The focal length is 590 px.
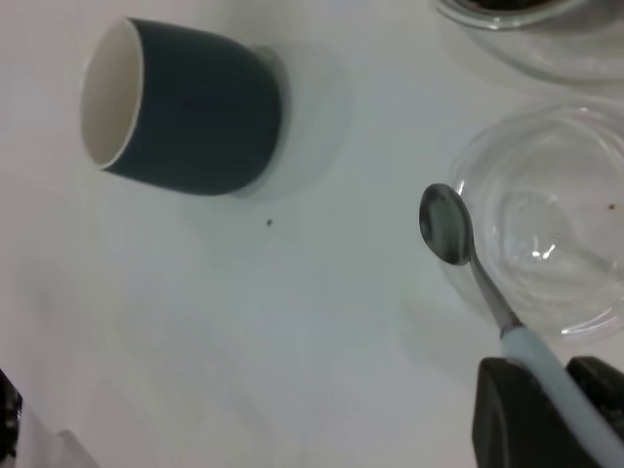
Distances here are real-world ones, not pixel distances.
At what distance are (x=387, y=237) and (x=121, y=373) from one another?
0.30 meters

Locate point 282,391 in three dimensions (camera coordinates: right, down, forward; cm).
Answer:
(-1.4, 8.6, 33.6)

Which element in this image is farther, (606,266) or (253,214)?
(253,214)

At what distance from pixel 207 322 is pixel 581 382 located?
305 millimetres

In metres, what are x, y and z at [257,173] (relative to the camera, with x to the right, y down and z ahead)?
(-0.030, -0.040, 0.358)

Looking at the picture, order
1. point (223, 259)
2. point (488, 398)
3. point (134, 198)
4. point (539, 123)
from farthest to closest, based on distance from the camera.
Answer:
point (134, 198)
point (223, 259)
point (539, 123)
point (488, 398)

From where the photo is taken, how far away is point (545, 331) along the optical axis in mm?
225

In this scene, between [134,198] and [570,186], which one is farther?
[134,198]

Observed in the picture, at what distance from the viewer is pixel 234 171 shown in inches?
13.50

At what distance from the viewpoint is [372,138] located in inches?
11.70

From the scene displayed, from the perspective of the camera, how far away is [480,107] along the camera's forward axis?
25.3cm

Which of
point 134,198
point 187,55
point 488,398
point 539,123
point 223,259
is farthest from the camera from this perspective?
point 134,198

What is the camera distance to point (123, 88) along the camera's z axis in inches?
12.71

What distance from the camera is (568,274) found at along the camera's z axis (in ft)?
0.72

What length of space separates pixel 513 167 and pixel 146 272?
1.024ft

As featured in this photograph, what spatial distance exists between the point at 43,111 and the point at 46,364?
0.895 ft

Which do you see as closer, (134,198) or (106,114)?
(106,114)

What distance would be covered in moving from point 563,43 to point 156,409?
0.36m

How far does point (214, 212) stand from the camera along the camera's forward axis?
1.310ft

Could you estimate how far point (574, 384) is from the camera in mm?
121

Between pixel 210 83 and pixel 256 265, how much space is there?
111mm

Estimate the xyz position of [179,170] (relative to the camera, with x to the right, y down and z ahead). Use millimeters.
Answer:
(-69, -38, 323)

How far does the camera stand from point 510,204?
23.9 centimetres
